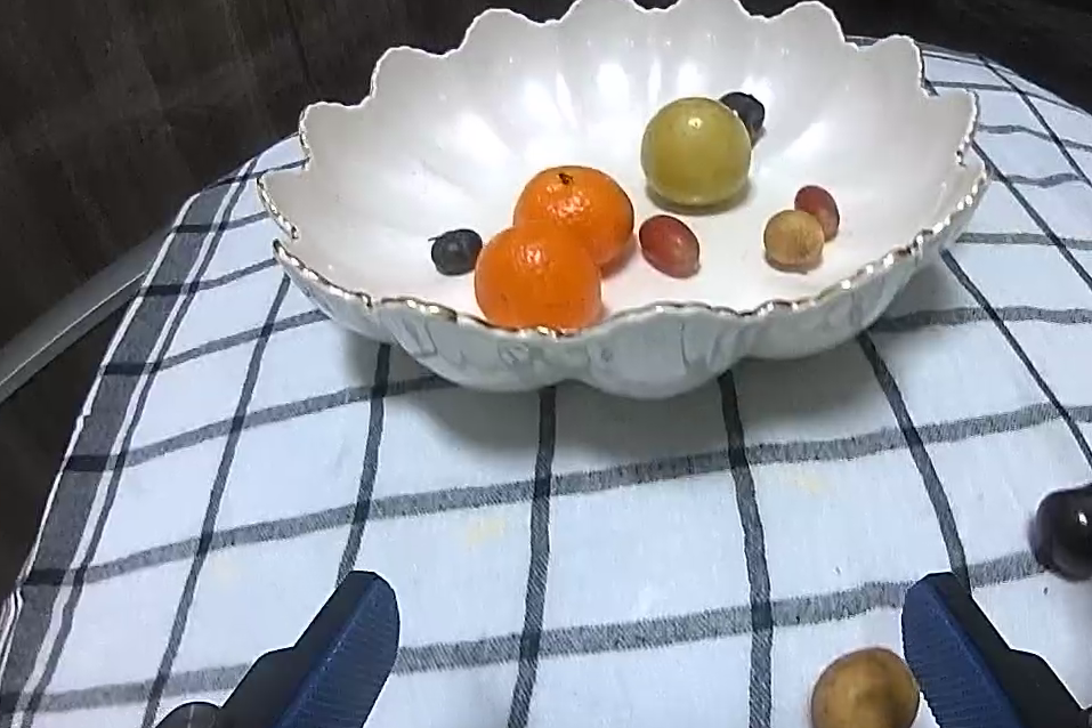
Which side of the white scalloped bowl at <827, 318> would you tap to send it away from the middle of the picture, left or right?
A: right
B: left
B: left
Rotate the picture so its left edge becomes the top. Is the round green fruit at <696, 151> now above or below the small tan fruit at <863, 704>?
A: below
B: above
B: above
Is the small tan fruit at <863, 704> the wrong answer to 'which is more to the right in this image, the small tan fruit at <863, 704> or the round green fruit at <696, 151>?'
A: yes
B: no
B: no
